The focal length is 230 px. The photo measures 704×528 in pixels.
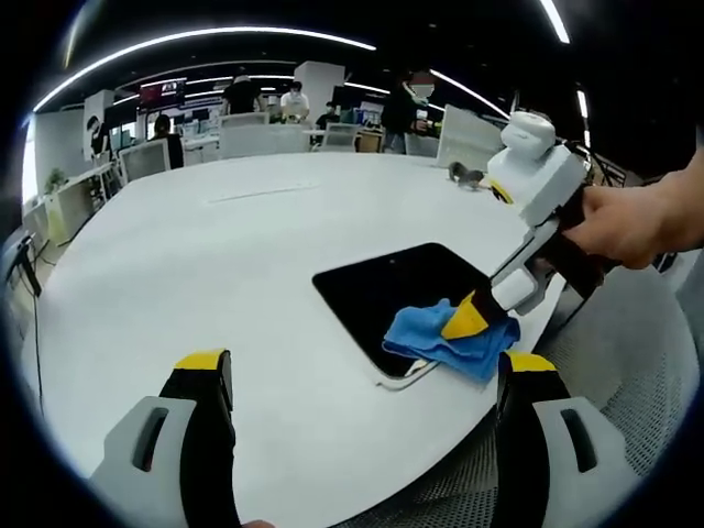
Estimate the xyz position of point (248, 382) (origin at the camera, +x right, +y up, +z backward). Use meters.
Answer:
(-0.099, -0.103, -0.167)

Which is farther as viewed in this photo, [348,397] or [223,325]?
[223,325]

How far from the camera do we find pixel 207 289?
25.0 centimetres

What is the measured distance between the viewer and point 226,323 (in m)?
0.215

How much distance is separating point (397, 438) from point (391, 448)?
0.010 metres

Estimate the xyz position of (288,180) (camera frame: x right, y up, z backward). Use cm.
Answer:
(-22.2, 25.6, -65.8)

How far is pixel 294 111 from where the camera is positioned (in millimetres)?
3350

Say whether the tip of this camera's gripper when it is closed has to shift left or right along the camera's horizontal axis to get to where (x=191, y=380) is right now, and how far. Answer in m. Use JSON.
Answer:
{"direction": "left", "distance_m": 0.062}

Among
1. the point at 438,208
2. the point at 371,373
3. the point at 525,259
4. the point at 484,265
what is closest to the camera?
the point at 525,259

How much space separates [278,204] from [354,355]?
414mm

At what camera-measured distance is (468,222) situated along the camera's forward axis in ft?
1.750

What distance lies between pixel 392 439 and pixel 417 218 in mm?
447

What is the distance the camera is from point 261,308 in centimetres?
24.1

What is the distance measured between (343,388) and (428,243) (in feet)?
0.955

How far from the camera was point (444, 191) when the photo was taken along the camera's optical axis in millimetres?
757

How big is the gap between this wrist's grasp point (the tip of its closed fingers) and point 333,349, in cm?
9.5

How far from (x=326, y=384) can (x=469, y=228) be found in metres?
0.465

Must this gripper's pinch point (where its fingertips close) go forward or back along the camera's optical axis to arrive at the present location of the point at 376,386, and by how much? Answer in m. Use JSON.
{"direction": "forward", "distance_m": 0.058}

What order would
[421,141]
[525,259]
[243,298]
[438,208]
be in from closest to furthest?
[525,259] < [243,298] < [438,208] < [421,141]

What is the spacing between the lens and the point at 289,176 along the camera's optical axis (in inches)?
27.56

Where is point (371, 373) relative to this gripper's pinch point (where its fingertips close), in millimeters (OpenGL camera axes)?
(12, -47, -68)

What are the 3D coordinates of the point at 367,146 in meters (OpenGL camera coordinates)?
(0.113, 1.989, -3.587)

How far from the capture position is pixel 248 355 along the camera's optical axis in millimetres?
190

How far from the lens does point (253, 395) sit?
158 millimetres

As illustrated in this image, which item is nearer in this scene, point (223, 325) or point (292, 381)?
point (292, 381)

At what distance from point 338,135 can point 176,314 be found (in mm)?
3211

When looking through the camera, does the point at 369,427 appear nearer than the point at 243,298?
Yes
